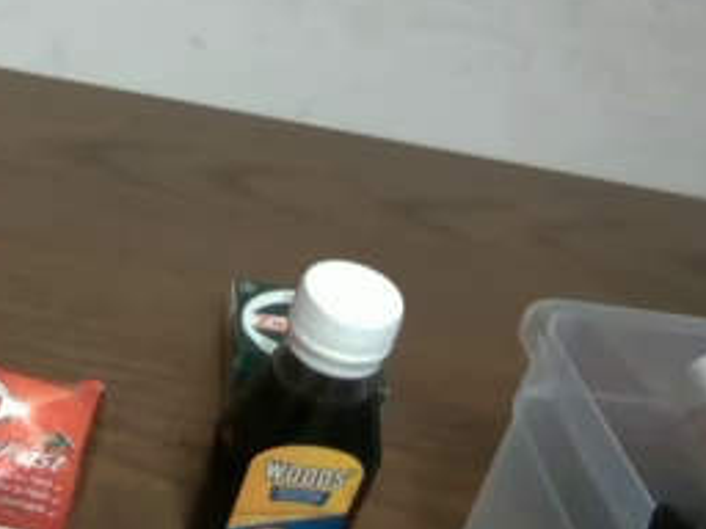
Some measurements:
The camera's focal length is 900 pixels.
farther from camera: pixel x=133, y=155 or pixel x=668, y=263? Pixel x=668, y=263.
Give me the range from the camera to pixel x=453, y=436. 0.395 m.
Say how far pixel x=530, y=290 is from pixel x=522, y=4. 0.193 m.
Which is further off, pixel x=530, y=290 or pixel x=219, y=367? Pixel x=530, y=290.
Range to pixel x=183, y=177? 0.513 m.
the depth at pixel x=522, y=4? 0.591 m.
